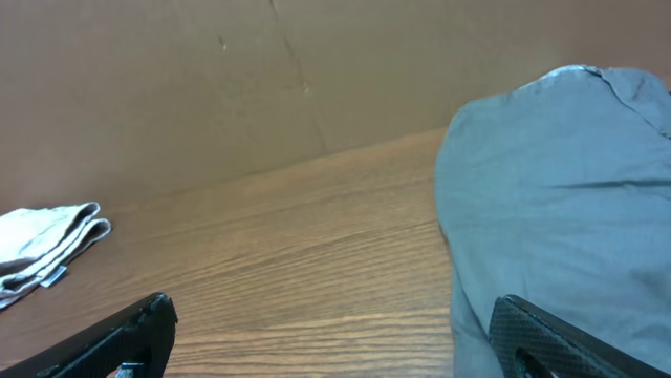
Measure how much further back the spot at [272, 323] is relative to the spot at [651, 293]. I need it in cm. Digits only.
11.2
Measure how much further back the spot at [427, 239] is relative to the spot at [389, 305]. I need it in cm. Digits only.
5.8
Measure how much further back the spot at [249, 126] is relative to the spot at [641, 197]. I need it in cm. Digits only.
34.5
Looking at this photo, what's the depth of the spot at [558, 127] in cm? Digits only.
38.8
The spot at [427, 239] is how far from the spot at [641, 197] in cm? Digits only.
18.3
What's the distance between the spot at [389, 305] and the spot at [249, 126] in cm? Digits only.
43.3
